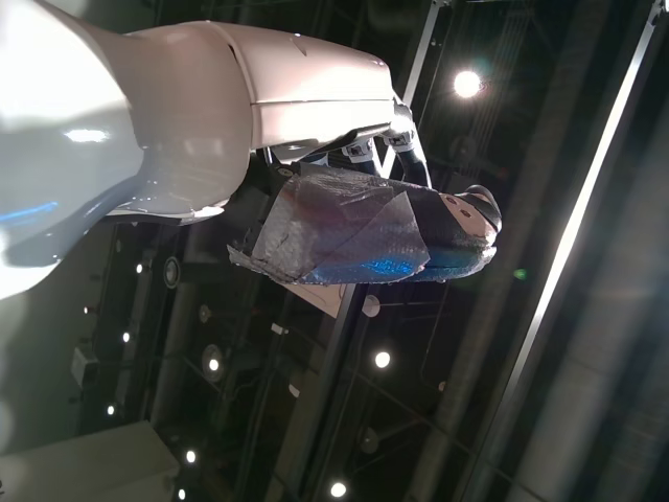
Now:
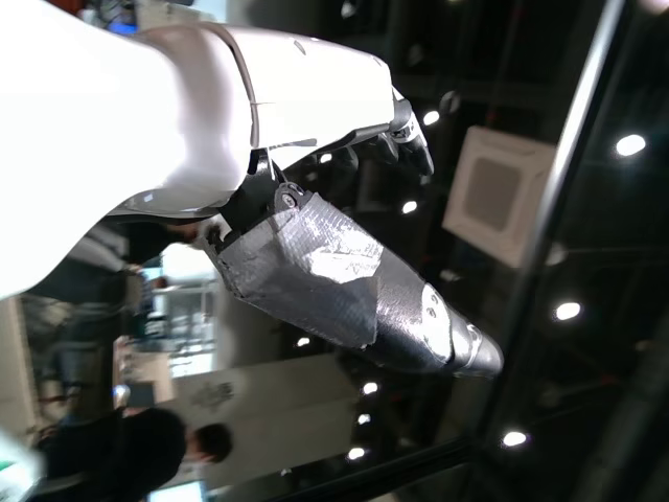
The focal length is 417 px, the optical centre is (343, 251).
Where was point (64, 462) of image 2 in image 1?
out of view
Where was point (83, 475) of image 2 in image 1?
out of view
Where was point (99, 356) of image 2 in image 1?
out of view
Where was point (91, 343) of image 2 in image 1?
out of view
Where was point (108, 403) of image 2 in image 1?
out of view
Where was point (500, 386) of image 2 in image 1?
[320, 440]
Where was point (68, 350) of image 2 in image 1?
out of view
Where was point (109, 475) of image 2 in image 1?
out of view
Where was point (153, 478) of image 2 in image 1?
out of view
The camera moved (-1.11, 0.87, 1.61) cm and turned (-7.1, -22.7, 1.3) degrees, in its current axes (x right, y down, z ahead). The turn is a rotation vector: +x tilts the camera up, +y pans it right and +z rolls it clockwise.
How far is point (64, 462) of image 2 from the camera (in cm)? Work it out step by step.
Same point in image 1: out of view, so can't triangulate
Estimated depth ≈ 189.4 cm
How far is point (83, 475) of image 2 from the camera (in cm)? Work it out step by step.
Same point in image 1: out of view, so can't triangulate
Estimated depth ≈ 182.9 cm
